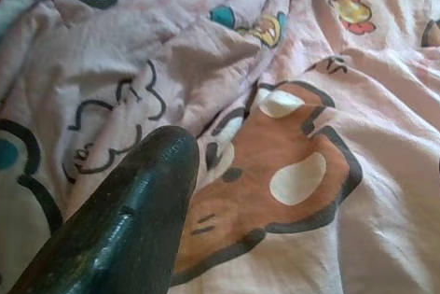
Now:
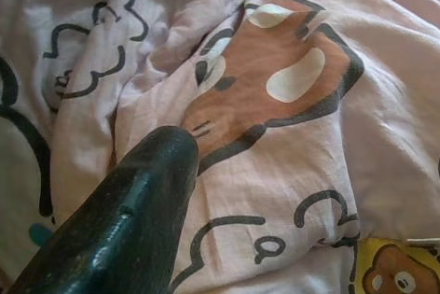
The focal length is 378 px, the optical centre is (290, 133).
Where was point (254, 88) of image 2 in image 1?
[258, 185]
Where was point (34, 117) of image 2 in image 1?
[52, 187]
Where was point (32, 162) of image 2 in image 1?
[44, 231]
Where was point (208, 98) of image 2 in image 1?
[215, 188]
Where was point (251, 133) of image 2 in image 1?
[251, 237]
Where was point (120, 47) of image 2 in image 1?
[138, 126]
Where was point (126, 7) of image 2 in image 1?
[147, 88]
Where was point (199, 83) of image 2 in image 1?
[208, 168]
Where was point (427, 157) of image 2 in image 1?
[420, 263]
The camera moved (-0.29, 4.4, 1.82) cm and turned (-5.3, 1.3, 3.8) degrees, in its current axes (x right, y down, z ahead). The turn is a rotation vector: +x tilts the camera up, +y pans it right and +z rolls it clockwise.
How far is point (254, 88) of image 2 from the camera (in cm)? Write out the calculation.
Match in image 1: (258, 185)
Lens distortion: small
Without the rotation = (258, 185) rotated by (5.3, -1.3, -3.8) degrees = (252, 152)
Parallax in y = 152 - 88 = 64 px
Pixels from centre = 152 - 133 = 19 px
Depth = (focal length * move down - pixels from centre * move ahead) / parallax = (378 * 4.4 - 19 * 1.82) / 64 = (1663.2 - 34.58) / 64 = 1628.62 / 64 = 25.4 cm
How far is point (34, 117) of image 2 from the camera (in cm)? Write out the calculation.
Match in image 1: (52, 187)
Lens distortion: small
Without the rotation = (52, 187) rotated by (5.3, -1.3, -3.8) degrees = (46, 168)
Parallax in y = 168 - 117 = 51 px
Pixels from centre = 168 - 133 = 35 px
Depth = (focal length * move down - pixels from centre * move ahead) / parallax = (378 * 4.4 - 35 * 1.82) / 51 = (1663.2 - 63.7) / 51 = 1599.5 / 51 = 31.4 cm
